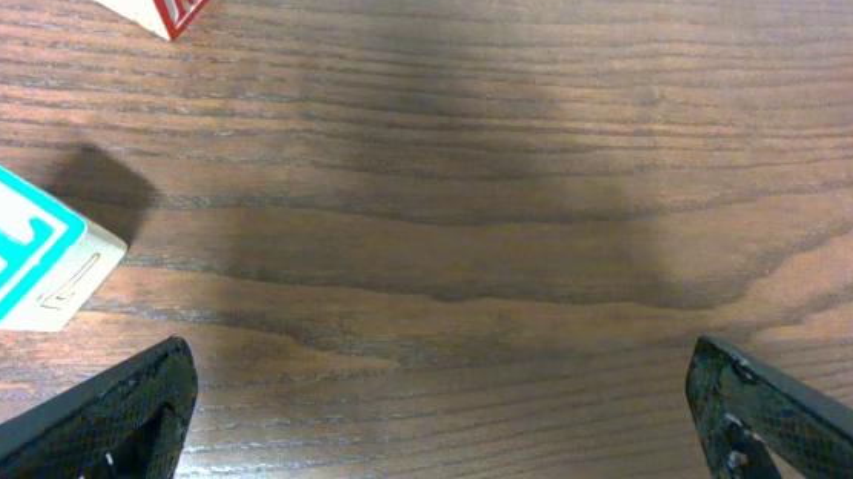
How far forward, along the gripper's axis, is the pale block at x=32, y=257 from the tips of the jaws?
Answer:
About 2.8 centimetres.
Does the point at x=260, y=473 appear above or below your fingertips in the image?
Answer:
In the image, the point at x=260, y=473 is below the fingertips.
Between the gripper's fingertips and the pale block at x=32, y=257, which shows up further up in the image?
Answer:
In the image, the pale block at x=32, y=257 appears further up.
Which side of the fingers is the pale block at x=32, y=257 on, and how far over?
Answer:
Roughly 9.5 centimetres to the left for the pale block at x=32, y=257.
